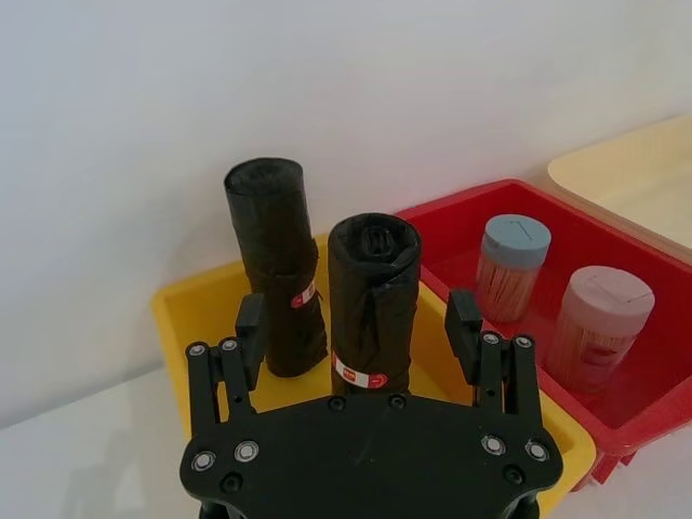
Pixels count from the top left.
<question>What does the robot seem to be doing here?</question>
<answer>Picking or placing black rolls</answer>
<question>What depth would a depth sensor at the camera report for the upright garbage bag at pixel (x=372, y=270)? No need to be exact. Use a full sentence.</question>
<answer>The upright garbage bag at pixel (x=372, y=270) is at a depth of 176 mm.</answer>
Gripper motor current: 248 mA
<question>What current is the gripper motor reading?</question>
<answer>248 mA</answer>
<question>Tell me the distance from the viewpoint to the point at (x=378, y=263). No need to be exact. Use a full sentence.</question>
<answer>The distance from the camera to the point at (x=378, y=263) comes out to 185 mm.</answer>
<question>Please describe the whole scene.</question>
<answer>A black gripper reaches over a yellow bin holding two upright black rolls that look like garbage bags. Next to it is a red bin with two clear containers of thin sticks, one with a blue lid and one with a pink lid. A beige tray is partly visible at the right, and everything sits on a white surface against a white wall.</answer>
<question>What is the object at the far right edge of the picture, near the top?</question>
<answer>A beige tray or bin</answer>
